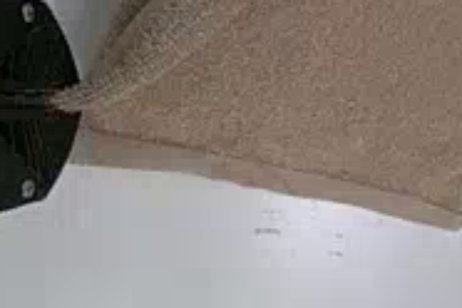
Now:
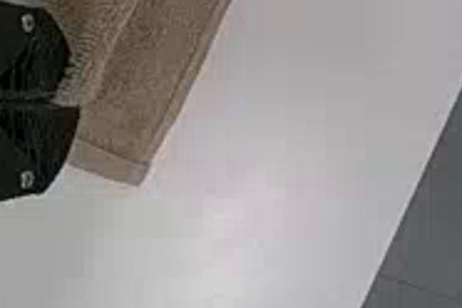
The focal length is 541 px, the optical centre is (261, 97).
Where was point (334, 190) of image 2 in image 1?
out of view
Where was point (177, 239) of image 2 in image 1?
out of view
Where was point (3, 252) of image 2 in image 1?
out of view
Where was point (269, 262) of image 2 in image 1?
out of view
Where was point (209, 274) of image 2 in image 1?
out of view
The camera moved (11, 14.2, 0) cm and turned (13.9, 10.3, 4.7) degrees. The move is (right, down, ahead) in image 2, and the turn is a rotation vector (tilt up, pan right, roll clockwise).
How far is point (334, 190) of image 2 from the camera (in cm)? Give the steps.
Same point in image 1: out of view, so can't triangulate
Depth ~ 38.6 cm
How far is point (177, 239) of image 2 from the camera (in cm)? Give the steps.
Same point in image 1: out of view, so can't triangulate
Depth ~ 33.9 cm
